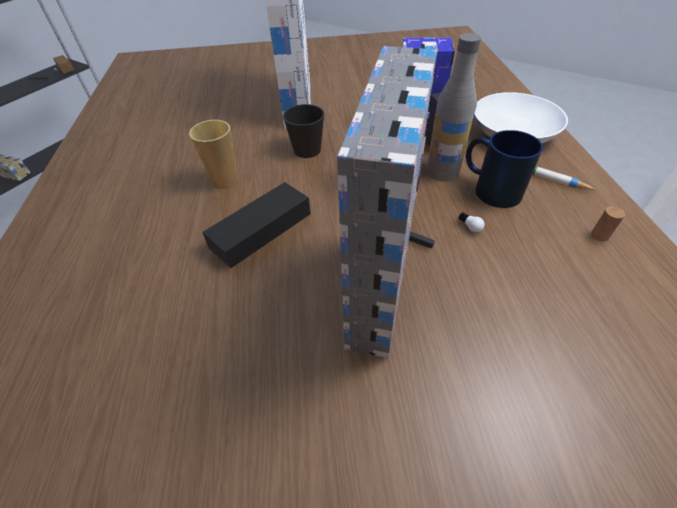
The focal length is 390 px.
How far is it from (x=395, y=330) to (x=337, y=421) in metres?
0.136

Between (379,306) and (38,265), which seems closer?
(379,306)

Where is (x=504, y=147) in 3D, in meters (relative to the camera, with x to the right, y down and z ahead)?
(0.277, -0.177, 0.656)

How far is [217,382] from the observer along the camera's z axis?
18.49 inches

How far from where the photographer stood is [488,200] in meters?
0.657

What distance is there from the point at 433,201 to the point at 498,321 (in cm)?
24.2

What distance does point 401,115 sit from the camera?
0.314m

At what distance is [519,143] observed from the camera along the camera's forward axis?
643mm

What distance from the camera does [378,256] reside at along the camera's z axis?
34.8cm

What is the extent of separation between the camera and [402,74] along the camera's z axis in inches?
14.26

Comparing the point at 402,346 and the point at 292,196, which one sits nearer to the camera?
the point at 402,346

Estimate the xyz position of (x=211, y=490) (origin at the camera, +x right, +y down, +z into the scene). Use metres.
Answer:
(-0.127, 0.237, 0.394)

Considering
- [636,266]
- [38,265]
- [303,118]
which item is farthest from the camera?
[303,118]

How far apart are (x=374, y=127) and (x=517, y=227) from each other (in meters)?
0.416

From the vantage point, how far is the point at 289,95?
787 millimetres

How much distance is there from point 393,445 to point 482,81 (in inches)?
34.49

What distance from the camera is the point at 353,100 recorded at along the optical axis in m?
0.917
